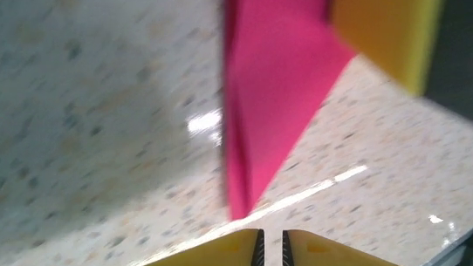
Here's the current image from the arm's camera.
> What's the z-distance of the paper plane at 269,68 from the camera in cm?
About 11.1 centimeters
> Up-down offset from the TCP line to the paper plane at 269,68, per the wrist camera in cm?
Up by 3.7 centimeters
> State the lateral offset of the paper plane at 269,68 with respect to the gripper tips. (Unit: cm)
Left by 0.2 centimeters
